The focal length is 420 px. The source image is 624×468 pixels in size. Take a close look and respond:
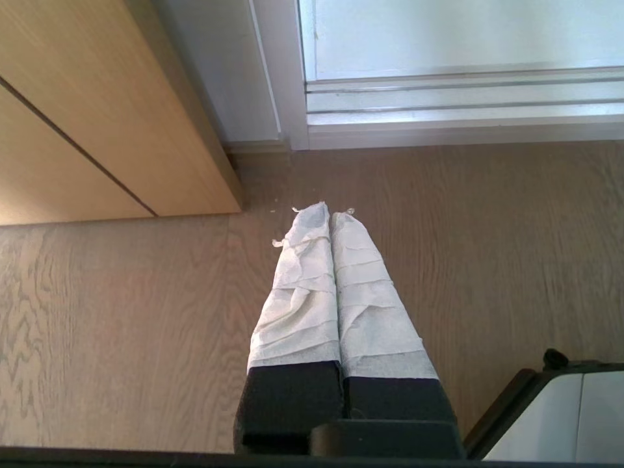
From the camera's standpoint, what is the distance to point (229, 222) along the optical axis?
776 millimetres

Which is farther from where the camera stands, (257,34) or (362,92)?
(362,92)

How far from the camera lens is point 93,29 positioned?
340 millimetres

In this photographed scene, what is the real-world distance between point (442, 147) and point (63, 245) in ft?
2.433

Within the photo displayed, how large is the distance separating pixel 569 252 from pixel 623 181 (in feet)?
0.570

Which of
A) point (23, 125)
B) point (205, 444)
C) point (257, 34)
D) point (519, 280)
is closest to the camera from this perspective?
point (23, 125)

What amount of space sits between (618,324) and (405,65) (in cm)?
56.1

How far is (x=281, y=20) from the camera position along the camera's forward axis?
50.6 cm

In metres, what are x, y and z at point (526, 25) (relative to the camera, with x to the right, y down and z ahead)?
(0.389, -0.380, 0.795)

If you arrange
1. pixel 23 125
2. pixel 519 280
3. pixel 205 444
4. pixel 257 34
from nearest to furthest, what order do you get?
pixel 23 125, pixel 257 34, pixel 205 444, pixel 519 280

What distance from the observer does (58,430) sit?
0.677m

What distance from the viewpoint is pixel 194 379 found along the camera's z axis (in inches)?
27.41

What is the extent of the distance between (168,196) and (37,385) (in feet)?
1.332

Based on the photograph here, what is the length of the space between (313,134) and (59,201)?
45.1 centimetres

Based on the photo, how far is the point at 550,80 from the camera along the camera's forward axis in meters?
0.764

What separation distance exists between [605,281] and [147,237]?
799 mm

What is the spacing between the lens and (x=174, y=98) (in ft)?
1.426

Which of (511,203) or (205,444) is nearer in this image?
(205,444)

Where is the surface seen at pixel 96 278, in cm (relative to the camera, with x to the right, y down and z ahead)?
(-39.7, 8.2, 75.2)

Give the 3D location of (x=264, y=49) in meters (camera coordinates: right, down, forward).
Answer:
(-0.063, -0.239, 0.549)

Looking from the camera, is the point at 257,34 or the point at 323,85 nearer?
the point at 257,34

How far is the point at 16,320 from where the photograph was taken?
0.734m

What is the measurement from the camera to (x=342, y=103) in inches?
30.09
